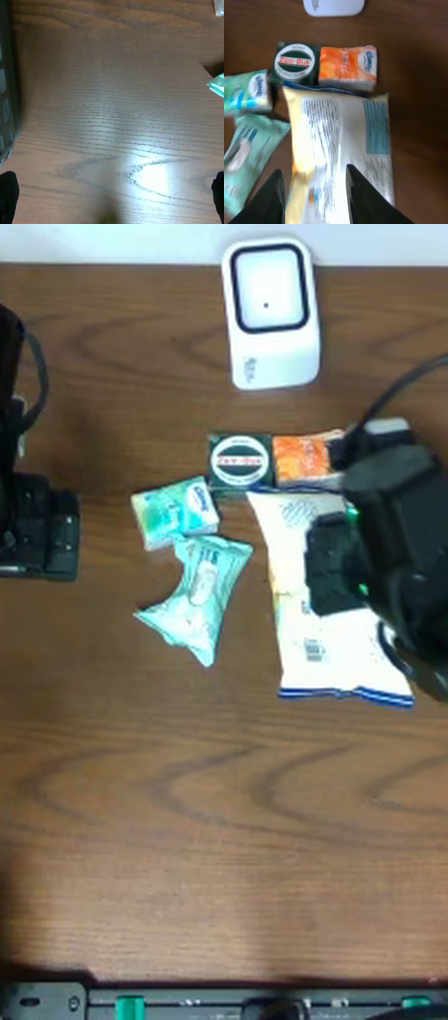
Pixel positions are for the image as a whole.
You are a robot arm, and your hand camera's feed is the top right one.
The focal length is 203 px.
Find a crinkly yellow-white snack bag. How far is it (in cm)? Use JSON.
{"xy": [339, 137], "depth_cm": 20.4}
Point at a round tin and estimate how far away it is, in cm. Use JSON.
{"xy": [295, 62], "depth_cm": 27.5}
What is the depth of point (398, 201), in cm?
23.0
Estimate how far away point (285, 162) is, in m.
0.260
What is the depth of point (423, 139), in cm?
24.6
